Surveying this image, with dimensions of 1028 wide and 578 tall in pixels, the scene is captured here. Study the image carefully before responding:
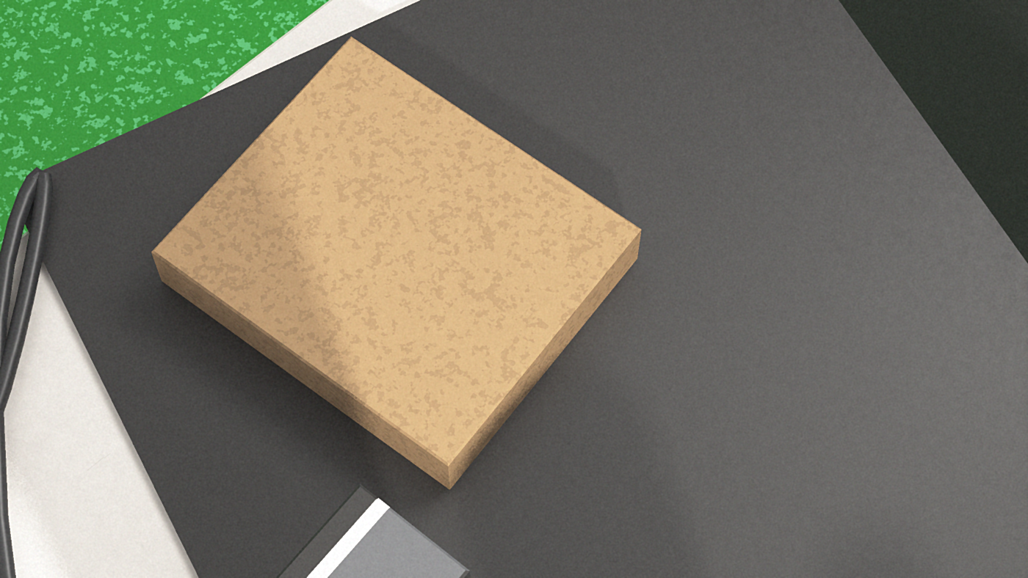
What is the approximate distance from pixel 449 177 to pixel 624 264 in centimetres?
7.1

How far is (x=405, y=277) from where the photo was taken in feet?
2.35

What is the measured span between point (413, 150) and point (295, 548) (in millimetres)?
151

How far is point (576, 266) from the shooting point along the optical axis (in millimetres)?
720

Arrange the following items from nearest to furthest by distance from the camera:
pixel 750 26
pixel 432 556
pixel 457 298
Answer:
pixel 432 556 < pixel 457 298 < pixel 750 26

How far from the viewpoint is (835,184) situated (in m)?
0.76

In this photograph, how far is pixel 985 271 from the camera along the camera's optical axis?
2.456ft

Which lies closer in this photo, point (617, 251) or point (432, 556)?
point (432, 556)

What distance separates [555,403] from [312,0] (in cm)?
92.2

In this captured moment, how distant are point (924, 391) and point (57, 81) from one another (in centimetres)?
98.9

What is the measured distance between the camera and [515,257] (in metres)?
0.72

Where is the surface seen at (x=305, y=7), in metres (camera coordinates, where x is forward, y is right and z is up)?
(1.587, -0.164, 0.222)

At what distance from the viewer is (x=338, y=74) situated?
0.75 m

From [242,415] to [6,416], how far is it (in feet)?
0.28

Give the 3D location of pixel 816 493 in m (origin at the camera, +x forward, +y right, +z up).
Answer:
(0.712, 0.107, -0.072)

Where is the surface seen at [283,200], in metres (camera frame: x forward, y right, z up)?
(0.730, -0.084, 0.032)

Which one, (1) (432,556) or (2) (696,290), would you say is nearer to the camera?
(1) (432,556)

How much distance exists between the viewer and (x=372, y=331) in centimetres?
70.9

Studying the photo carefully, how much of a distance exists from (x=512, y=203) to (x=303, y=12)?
890 millimetres

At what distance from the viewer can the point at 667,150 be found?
0.77m

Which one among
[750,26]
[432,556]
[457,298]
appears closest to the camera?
[432,556]

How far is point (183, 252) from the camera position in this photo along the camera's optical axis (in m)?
0.72
